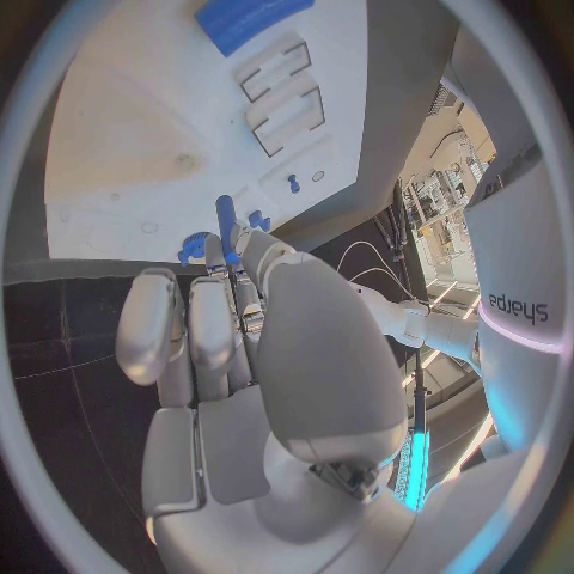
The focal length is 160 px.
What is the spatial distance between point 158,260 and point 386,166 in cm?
50.5

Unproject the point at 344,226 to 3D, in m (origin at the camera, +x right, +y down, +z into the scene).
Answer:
(0.252, -0.190, 0.594)

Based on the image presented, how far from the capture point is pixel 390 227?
0.673 metres

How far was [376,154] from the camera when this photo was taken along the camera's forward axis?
234 millimetres

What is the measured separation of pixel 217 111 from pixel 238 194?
0.111 metres

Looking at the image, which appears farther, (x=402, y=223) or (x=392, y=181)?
(x=402, y=223)

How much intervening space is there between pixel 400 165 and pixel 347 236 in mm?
420

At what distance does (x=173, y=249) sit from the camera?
0.836ft

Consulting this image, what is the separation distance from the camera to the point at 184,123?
96 mm

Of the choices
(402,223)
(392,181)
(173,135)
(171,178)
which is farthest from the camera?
(402,223)

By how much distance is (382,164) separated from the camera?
0.269 m

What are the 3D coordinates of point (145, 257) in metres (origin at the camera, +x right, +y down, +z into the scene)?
(-0.241, -0.042, 0.228)

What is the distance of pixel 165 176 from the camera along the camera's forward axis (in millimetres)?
130

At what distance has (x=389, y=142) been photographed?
0.209 meters

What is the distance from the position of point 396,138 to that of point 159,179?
1.194 feet

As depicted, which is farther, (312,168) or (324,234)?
(324,234)

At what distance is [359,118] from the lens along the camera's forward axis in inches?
6.01

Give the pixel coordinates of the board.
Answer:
(144, 120)
